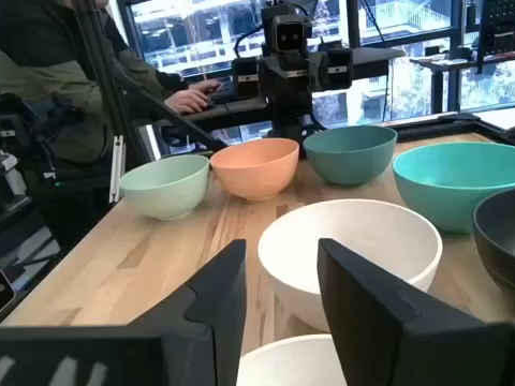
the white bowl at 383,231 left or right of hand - Right
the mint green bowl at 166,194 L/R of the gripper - Left
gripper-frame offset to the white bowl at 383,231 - 118 mm right, 98 mm down and 212 mm forward
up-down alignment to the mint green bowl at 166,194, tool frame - 124 mm down
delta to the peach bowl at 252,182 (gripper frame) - 11 mm left, 114 mm down and 409 mm forward
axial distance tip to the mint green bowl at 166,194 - 382 mm
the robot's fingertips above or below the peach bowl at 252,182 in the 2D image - Below
